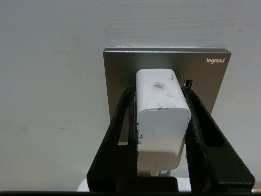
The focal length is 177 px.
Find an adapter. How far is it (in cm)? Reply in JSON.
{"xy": [163, 120], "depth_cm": 9.7}
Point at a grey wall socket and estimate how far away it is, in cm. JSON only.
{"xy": [122, 65], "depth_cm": 11.8}
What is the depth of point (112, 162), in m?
0.073
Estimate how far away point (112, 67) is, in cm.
11.8
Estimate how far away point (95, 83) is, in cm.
13.3
